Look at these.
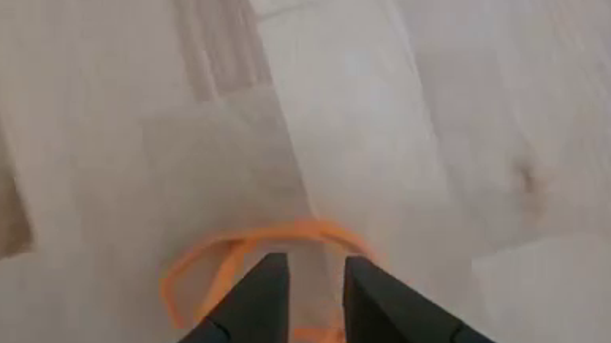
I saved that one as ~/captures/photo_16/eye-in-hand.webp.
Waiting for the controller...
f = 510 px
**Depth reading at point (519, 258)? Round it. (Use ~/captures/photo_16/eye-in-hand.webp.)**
18 cm

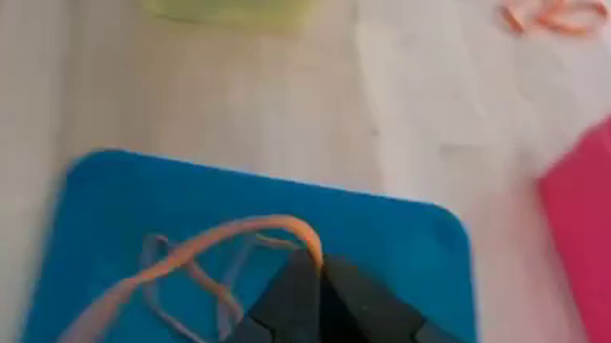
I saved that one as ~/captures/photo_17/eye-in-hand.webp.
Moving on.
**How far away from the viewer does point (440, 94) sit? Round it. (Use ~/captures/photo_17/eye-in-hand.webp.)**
37 cm

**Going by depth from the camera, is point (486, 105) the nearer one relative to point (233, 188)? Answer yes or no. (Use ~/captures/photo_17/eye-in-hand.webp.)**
No

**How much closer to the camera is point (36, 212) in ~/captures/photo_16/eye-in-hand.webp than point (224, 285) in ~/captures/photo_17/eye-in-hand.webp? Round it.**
9 cm

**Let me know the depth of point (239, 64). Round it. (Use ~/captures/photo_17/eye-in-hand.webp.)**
33 cm

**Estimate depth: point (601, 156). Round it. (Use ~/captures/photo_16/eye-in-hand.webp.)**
18 cm

